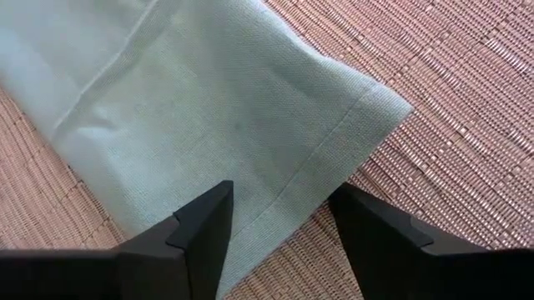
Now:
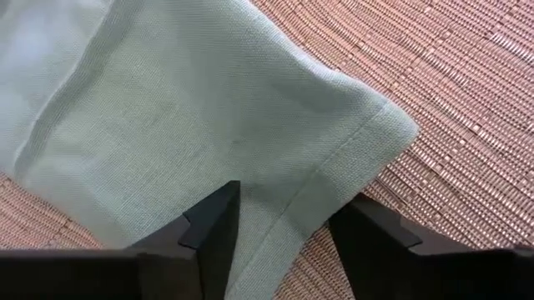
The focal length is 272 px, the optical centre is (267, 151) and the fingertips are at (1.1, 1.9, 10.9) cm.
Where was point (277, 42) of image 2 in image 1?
[277, 30]
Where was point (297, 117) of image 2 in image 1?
[292, 100]
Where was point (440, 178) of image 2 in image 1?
[425, 177]
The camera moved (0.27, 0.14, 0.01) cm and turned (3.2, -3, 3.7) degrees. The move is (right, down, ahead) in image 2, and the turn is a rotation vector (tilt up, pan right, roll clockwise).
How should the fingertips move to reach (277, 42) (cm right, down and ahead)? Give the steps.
Match in image 1: (277, 30)
Lens distortion: small
Corrected for the turn = (277, 30) rotated by (-3.2, 3, -3.7) degrees = (284, 47)
Disparity in x = 284 − 277 = 7 px, too small to triangulate
Depth by eye ≈ 11.0 cm
Right of the camera = (x − centre x) × depth ÷ focal length = (277 − 267) × 11.0 ÷ 272 = 0.4 cm
Down from the camera = (y − centre y) × depth ÷ focal length = (42 − 151) × 11.0 ÷ 272 = -4.4 cm
From the fingertips = (right, down, depth) − fingertips = (0.4, -4.4, 11.0) − (1.1, 1.9, 10.9) = (-0.7, -6.3, 0.1) cm
Would the fingertips close on that exact spot? no
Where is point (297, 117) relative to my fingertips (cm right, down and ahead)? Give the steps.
Match in image 1: (292, 100)
Lens distortion: small
Corrected for the turn = (292, 100) rotated by (-3.2, 3, -3.7) degrees = (303, 113)
Disparity in x = 303 − 297 = 6 px, too small to triangulate
Depth by eye ≈ 11.1 cm
Right of the camera = (x − centre x) × depth ÷ focal length = (297 − 267) × 11.1 ÷ 272 = 1.2 cm
Down from the camera = (y − centre y) × depth ÷ focal length = (117 − 151) × 11.1 ÷ 272 = -1.4 cm
From the fingertips = (right, down, depth) − fingertips = (1.2, -1.4, 11.1) − (1.1, 1.9, 10.9) = (0.1, -3.3, 0.2) cm
Would the fingertips close on that exact spot? no
